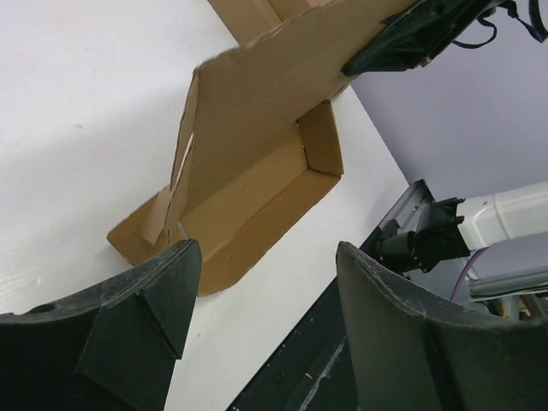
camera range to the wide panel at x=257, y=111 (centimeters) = 22.5
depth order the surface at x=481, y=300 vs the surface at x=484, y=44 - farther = surface at x=481, y=300
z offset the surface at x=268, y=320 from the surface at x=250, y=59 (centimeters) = 22.7
